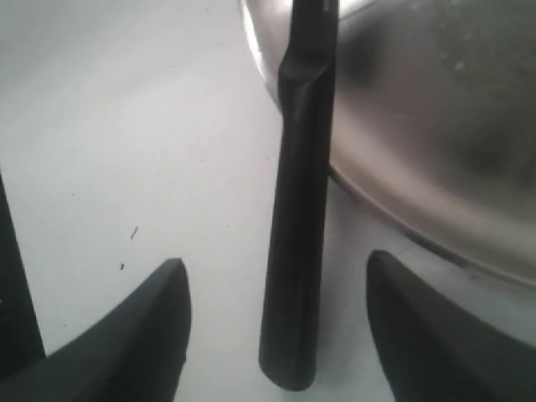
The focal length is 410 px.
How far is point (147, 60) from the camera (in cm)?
19.3
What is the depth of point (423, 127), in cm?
13.8
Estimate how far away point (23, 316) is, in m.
0.232
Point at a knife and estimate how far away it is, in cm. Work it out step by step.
Location: (306, 84)
Opposite edges: (276, 192), (326, 196)
Span in pixels = √((326 − 276)² + (196 − 192)²) = 50 px
True span ≈ 1.6 cm
Distance = focal length × true span / span in pixels = 410 × 1.6 / 50 = 13.1 cm
